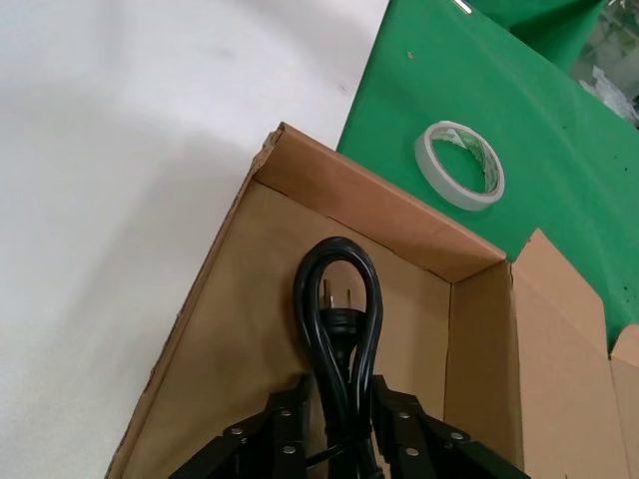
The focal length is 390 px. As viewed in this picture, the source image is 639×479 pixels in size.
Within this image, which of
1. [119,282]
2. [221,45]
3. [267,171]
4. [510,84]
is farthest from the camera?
[510,84]

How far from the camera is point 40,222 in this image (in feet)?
0.633

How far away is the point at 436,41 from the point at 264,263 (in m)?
0.377

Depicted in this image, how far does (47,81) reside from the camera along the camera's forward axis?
0.226 m

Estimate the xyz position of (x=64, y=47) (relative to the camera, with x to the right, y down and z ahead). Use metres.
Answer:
(-0.160, -0.121, 0.241)

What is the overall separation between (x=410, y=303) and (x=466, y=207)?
0.123 meters

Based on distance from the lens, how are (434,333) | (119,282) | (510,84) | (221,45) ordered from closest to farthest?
(119,282), (434,333), (221,45), (510,84)

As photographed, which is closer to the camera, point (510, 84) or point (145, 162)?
point (145, 162)

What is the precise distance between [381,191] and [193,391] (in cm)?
15.3

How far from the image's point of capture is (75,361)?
17.4 centimetres

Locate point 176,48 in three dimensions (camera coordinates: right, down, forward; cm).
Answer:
(-10.5, -14.0, 28.0)

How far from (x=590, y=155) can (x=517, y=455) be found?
45.8 cm

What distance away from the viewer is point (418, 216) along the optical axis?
25.2cm

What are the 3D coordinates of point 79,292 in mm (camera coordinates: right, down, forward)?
(-117, 24, 187)

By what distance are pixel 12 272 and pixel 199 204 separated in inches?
3.81

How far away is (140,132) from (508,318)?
0.258 m

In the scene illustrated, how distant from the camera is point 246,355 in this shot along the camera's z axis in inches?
8.19

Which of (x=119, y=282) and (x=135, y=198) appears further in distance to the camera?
(x=135, y=198)

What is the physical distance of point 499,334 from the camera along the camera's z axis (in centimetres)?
24.7

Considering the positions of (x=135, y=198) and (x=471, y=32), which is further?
(x=471, y=32)

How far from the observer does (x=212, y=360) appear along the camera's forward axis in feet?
0.655

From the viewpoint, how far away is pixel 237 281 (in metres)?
0.223

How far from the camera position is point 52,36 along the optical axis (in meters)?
0.241
